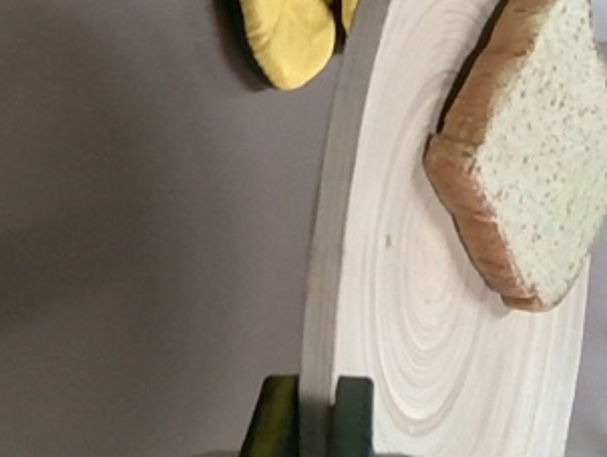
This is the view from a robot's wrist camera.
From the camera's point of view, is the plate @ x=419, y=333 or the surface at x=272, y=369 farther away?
surface at x=272, y=369
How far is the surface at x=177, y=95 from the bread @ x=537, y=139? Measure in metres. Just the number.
0.190
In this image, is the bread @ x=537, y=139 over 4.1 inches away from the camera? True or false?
True.
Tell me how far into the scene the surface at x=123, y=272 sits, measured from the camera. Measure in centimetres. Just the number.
36.2
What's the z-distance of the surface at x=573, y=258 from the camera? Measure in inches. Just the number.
12.0
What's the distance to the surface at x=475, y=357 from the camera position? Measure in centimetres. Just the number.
26.2
